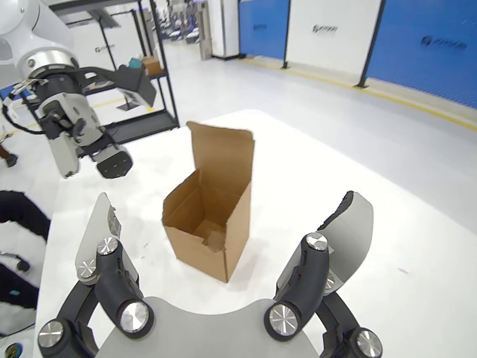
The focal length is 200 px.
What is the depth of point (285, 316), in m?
0.056
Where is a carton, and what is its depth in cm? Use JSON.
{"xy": [209, 226], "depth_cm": 32.2}
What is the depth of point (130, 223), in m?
0.349
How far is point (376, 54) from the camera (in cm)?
196.9
